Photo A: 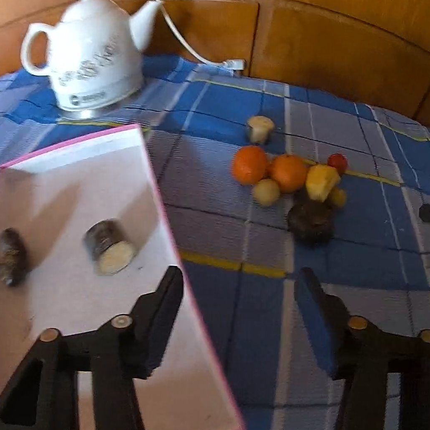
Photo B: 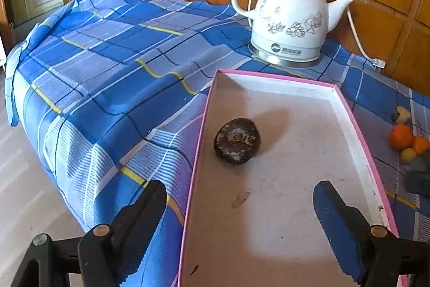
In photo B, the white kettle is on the right.
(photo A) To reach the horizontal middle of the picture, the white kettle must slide right.
